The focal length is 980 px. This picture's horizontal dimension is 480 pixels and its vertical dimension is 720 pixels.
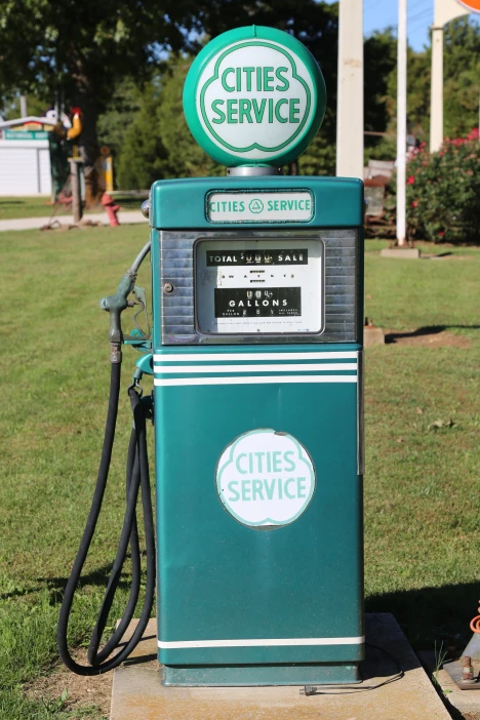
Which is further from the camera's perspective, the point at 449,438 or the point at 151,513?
the point at 449,438

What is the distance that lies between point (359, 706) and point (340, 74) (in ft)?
21.9

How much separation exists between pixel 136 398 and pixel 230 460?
393 millimetres

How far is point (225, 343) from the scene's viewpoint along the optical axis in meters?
3.00

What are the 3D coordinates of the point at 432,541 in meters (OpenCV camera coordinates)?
(0.93, 0.87, 4.75)

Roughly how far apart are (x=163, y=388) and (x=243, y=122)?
2.86ft

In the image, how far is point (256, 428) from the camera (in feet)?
9.94

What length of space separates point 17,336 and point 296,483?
757 cm

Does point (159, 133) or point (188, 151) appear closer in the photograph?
point (188, 151)

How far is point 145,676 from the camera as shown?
3266mm

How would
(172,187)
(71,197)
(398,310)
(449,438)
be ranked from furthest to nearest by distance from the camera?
(71,197), (398,310), (449,438), (172,187)

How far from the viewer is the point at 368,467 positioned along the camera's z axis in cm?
589

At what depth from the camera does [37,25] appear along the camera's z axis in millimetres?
23073

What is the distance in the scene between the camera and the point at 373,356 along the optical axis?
890cm

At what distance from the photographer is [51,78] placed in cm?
2777

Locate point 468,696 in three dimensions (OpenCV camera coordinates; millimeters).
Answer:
(761, 1124, 3273)

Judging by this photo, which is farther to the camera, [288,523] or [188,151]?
[188,151]

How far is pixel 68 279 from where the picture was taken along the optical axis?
13909 millimetres

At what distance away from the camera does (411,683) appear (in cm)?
321

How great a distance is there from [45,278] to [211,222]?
1143 centimetres

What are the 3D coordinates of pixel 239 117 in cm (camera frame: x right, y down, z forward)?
(0, -76, 308)

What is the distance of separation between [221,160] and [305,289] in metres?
0.54

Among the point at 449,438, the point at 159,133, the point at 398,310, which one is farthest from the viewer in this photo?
the point at 159,133
